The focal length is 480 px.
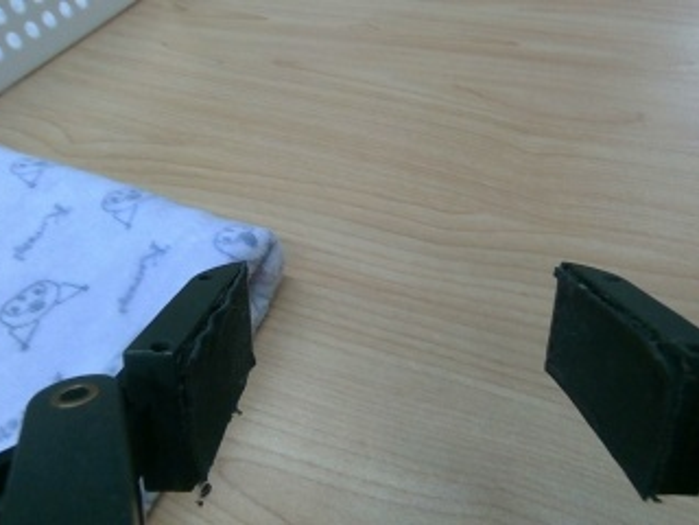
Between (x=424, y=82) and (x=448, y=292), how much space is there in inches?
5.78

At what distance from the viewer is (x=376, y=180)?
0.723 feet

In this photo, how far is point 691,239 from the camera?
0.603 feet

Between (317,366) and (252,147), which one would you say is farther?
(252,147)

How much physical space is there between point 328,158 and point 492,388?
0.134 meters

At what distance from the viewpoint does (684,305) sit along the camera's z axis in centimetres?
16.6

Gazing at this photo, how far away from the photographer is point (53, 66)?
0.320 m

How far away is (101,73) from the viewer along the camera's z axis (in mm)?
309

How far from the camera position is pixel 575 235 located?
19.0cm

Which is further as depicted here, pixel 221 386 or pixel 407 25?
pixel 407 25

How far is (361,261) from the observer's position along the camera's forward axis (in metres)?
0.191

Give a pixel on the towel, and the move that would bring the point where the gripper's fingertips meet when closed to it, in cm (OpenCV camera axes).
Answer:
[29, 294], offset (-12.2, 0.2, 5.2)

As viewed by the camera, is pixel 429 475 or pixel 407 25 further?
pixel 407 25

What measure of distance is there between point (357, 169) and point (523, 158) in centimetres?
7.9

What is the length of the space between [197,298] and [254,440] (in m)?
0.081

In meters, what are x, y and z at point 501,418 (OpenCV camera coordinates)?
(0.047, 0.049, 0.146)

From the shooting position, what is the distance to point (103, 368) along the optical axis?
141mm

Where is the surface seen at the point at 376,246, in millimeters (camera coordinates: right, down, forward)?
(11, -7, 195)
